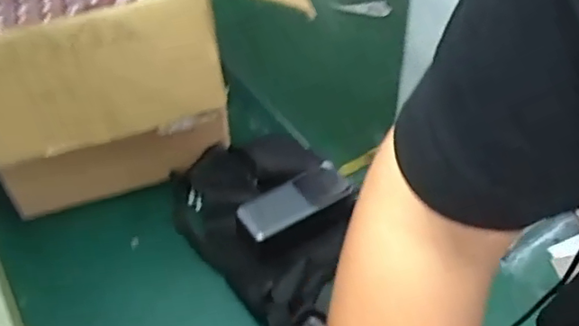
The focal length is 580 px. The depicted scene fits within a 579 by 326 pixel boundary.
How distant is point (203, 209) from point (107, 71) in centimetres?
20.9

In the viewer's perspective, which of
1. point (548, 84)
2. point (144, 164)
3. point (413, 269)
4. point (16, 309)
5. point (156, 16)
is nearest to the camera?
point (548, 84)

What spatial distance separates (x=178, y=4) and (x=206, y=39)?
0.044m

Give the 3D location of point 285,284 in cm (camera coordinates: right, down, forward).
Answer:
(-0.4, 12.1, 58.0)

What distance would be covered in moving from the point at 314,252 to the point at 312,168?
107 millimetres

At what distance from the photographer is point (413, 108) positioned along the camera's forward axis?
0.987 ft

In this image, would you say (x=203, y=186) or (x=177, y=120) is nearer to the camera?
(x=177, y=120)

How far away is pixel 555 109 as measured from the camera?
0.790 feet

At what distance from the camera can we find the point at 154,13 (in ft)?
1.800

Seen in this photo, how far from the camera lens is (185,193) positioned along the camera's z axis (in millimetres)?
719

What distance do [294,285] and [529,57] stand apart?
0.390 m

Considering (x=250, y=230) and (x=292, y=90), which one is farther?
(x=292, y=90)

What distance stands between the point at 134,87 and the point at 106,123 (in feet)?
0.156

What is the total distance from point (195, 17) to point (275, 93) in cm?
155.7

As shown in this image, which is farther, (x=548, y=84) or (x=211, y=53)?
(x=211, y=53)

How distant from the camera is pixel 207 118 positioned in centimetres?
63.0

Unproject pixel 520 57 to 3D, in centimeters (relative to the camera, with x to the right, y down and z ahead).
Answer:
(9.6, -4.4, 24.4)

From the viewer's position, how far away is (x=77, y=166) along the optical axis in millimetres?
667

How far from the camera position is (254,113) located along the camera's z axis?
792 mm

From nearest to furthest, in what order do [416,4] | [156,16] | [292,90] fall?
1. [156,16]
2. [416,4]
3. [292,90]

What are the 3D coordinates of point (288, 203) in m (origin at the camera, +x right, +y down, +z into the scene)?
(-0.001, 0.045, 0.650)

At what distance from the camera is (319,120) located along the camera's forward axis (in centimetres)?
222.7

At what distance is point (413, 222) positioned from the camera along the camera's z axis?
0.290 m
